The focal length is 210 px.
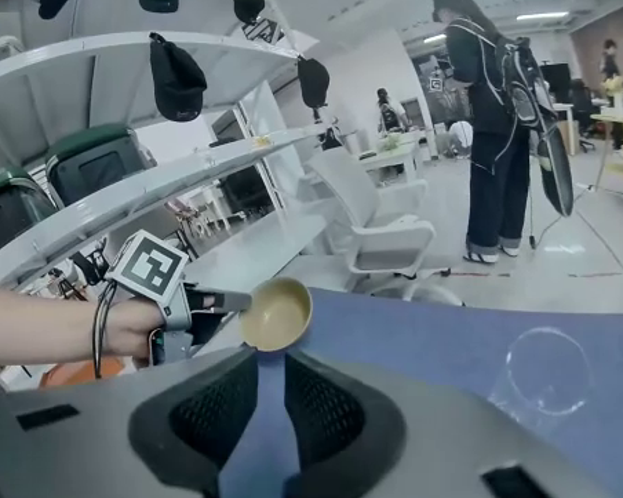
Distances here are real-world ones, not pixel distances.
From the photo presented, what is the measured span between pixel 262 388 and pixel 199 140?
13.493 feet

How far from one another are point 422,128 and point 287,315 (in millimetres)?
4894

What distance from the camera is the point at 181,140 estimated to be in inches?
115.79

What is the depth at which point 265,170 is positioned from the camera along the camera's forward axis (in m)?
1.492

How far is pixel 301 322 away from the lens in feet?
1.028

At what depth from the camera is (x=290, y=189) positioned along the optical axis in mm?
1513

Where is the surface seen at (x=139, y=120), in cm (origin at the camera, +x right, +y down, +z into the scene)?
(-84.3, -66.4, 72.9)

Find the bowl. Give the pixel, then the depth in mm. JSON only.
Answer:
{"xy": [279, 312], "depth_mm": 334}

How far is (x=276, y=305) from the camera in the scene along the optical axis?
34.0 cm

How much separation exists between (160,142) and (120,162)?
3429 millimetres

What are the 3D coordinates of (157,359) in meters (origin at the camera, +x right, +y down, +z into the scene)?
(-0.183, 0.138, 0.193)

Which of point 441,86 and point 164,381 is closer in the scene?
point 164,381

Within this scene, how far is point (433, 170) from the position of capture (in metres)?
3.356

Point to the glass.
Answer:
(546, 374)

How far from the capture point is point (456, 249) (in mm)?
771

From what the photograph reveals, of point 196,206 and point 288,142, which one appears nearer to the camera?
point 288,142

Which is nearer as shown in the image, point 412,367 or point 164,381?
point 164,381

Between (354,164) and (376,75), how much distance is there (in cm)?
407.7

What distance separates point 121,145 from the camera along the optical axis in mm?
404
